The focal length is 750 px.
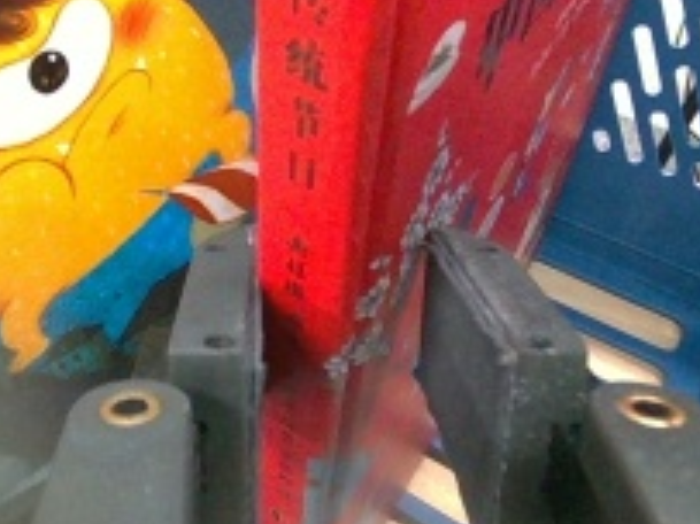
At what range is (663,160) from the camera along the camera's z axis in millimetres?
253

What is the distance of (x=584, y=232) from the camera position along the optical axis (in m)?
0.28

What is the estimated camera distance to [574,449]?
0.246 feet

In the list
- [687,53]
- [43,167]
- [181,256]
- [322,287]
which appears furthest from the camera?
[687,53]

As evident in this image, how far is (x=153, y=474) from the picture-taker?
60 mm

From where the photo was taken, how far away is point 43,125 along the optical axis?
5.61 inches

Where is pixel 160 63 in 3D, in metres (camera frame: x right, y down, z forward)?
(-0.041, -0.043, 0.158)

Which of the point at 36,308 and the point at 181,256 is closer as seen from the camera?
the point at 36,308

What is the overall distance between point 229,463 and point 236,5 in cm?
12.1

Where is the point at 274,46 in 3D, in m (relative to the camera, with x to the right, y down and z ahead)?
(-0.007, -0.020, 0.070)

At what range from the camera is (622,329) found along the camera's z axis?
27.1 centimetres

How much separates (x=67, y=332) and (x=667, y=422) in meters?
0.14

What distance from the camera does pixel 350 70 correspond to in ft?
0.22

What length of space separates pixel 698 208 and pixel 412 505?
0.13 meters

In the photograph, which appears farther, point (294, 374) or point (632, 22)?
point (632, 22)

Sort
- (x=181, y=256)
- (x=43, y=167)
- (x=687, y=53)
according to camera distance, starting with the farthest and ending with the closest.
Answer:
(x=687, y=53) → (x=181, y=256) → (x=43, y=167)

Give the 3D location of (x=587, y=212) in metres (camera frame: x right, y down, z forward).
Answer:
(0.084, -0.018, 0.277)

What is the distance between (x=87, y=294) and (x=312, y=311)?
0.10 meters

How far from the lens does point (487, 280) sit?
0.09 meters

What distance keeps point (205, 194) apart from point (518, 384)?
12.6 centimetres

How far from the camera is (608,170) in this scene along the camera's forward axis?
0.26 meters

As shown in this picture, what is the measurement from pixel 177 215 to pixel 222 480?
11.3 cm

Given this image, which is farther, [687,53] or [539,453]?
[687,53]
